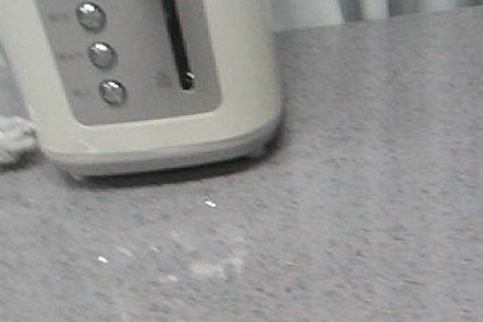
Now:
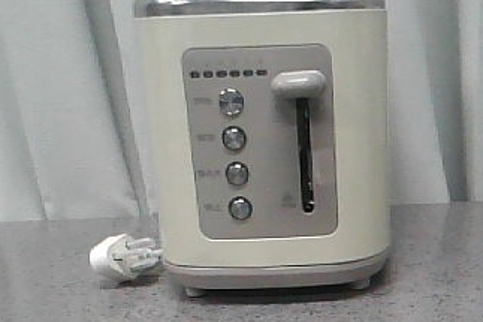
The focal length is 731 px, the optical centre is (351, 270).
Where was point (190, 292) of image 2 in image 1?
[77, 177]
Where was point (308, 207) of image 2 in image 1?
[187, 85]
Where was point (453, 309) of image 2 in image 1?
[350, 176]
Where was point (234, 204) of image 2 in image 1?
[104, 88]
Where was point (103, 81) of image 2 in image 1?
out of view
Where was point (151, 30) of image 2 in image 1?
out of view
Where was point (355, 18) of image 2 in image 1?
out of view
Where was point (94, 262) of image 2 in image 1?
out of view
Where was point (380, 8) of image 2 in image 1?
out of view
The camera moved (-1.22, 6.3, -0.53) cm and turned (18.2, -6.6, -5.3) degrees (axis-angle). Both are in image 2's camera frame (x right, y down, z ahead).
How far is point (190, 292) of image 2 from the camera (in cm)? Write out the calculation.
Same point in image 1: (77, 177)
Lens distortion: small
Without the rotation = (77, 177) rotated by (-18.2, 6.6, 5.3) degrees = (167, 390)
Shift in y = 390 - 292 = 98 px
Pixels from centre = 390 - 270 = 120 px
Depth = (focal length × move down - pixels from centre × move ahead) / shift = (731 × 6.3 - 120 × (-0.53)) / 98 = (4605.3 - (-63.6)) / 98 = 4668.9 / 98 = 47.6 cm
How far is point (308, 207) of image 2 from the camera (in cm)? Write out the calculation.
Same point in image 1: (187, 85)
Lens distortion: small
Without the rotation = (187, 85) rotated by (-18.2, 6.6, 5.3) degrees = (284, 312)
Shift in y = 312 - 207 = 105 px
Pixels from centre = 312 - 270 = 42 px
Depth = (focal length × move down - pixels from centre × move ahead) / shift = (731 × 6.3 - 42 × (-0.53)) / 105 = (4605.3 - (-22.26)) / 105 = 4627.56 / 105 = 44.1 cm
